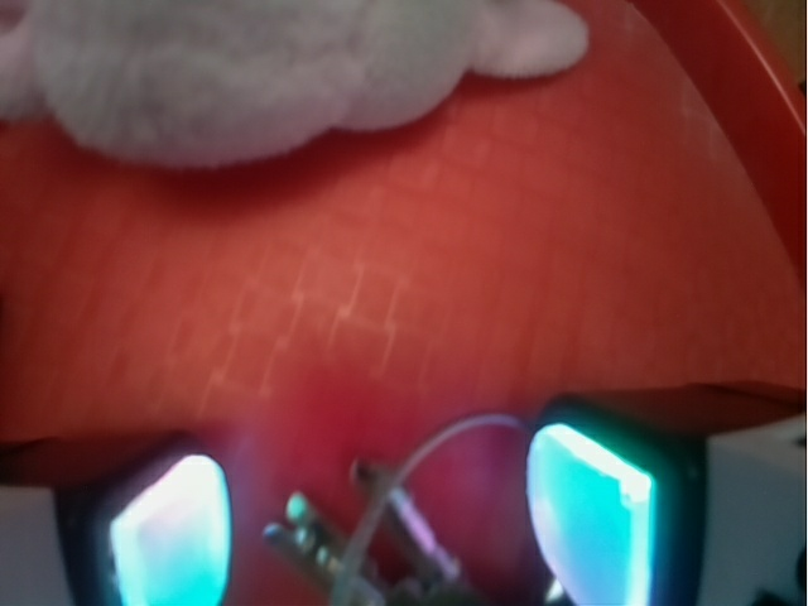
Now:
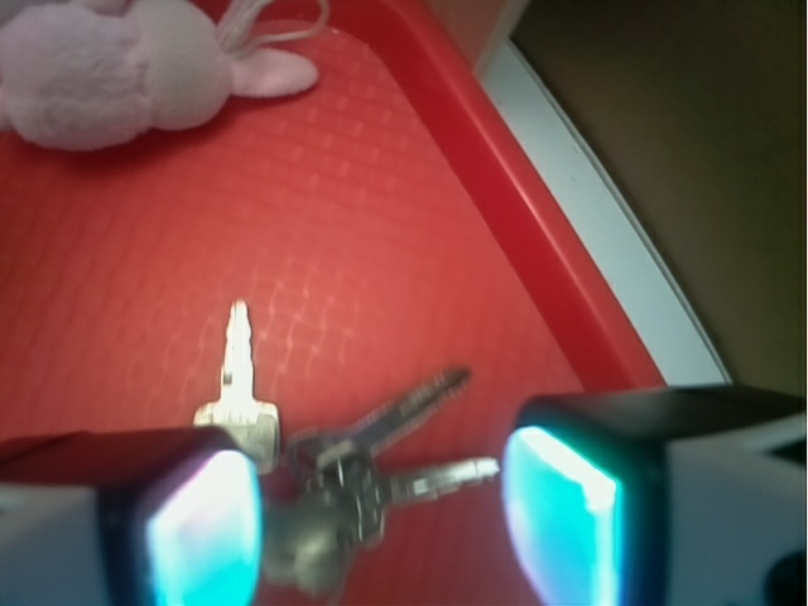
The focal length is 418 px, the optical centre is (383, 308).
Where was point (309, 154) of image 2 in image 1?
[577, 181]
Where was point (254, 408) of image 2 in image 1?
out of view
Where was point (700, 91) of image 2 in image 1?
out of view
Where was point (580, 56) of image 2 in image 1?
out of view
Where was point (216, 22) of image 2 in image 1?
out of view
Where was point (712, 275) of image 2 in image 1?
out of view
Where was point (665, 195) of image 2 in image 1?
out of view
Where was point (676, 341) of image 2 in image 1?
out of view
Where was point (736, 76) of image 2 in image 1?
out of view
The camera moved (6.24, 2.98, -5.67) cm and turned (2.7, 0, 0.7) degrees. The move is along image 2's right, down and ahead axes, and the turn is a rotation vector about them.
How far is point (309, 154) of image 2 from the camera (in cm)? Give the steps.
In image 1: (577, 181)
Lens distortion: small
Without the rotation = (577, 181) rotated by (-2.7, 0, -0.7) degrees = (573, 200)
Shift in x = 573 - 309 = 264 px
Pixels from centre = 573 - 383 = 190 px
Depth = (focal length × move right - pixels from centre × move ahead) / shift = (418 × 6.24 - 190 × (-5.67)) / 264 = (2608.32 - (-1077.3)) / 264 = 3685.62 / 264 = 14.0 cm
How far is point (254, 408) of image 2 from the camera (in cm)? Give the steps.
In image 1: out of view, so can't triangulate
Estimated depth ≈ 12.1 cm
